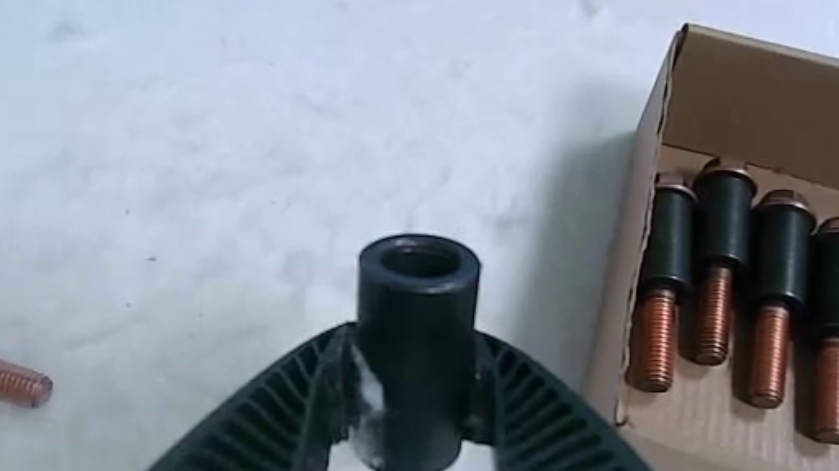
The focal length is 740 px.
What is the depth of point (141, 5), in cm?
30.4
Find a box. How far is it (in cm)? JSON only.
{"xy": [820, 113], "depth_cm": 24.4}
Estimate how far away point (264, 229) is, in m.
0.241
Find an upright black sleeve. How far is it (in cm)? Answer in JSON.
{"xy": [419, 282], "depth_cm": 11.6}
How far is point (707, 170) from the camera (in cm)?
24.6
